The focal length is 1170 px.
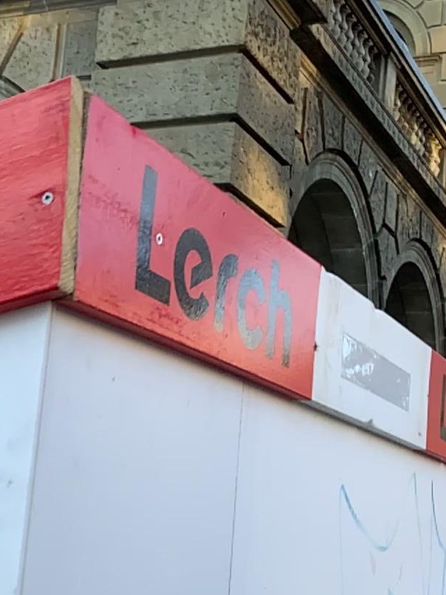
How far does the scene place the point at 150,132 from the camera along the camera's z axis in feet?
5.25

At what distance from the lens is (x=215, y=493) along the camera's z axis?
1052mm

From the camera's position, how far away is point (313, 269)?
4.16ft

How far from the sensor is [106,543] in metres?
0.86

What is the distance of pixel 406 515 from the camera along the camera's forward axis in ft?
5.45

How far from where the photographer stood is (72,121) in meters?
0.81

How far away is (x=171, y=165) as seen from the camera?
0.93m

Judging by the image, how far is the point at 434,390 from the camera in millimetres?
1767

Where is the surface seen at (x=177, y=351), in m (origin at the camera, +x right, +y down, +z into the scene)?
(-0.04, 0.04, 0.97)

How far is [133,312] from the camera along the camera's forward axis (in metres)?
0.88
